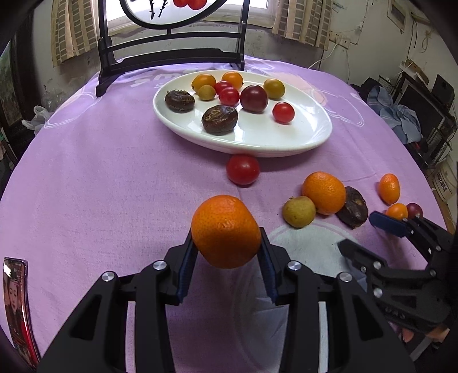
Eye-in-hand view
Question: Do you know how wide the dark red tomato at column 242, row 169 is? (Unit: cm) Answer in JSON.
Answer: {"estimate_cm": 3.1}

Question: The white plate at column 256, row 135 — depth? (Unit: cm) Answer in JSON.
Answer: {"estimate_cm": 20.9}

Question: check: width of the orange at column 225, row 231 < 2 cm? Answer in JSON.
Answer: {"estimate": false}

